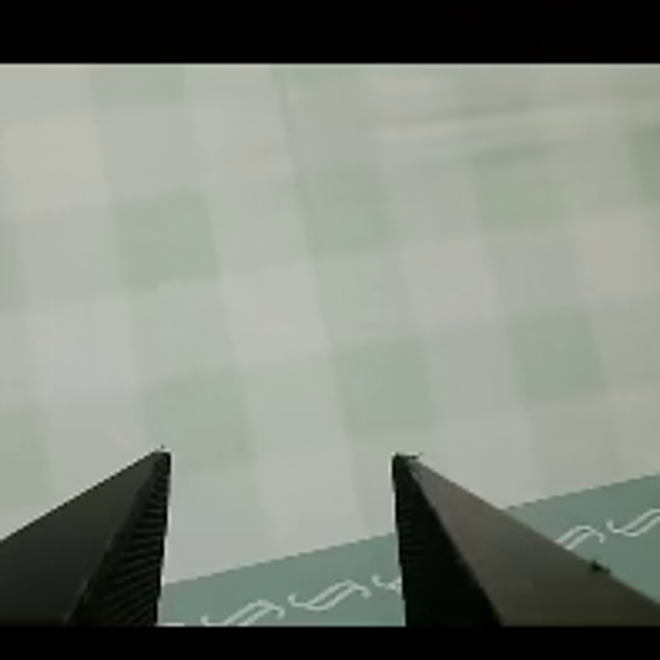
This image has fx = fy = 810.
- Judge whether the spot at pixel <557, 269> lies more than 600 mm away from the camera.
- No.
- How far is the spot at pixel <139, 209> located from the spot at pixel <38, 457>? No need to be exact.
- The distance is about 110 mm.
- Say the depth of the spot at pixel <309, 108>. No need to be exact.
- 360 mm.
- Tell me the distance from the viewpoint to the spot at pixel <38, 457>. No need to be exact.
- Somewhere near 309 mm.
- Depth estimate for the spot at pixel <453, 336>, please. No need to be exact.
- About 353 mm from the camera.
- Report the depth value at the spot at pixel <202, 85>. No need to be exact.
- Roughly 352 mm.
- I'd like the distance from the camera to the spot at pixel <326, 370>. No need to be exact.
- 339 mm from the camera.
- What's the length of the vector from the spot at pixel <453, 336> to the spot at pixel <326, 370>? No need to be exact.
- Roughly 59 mm.
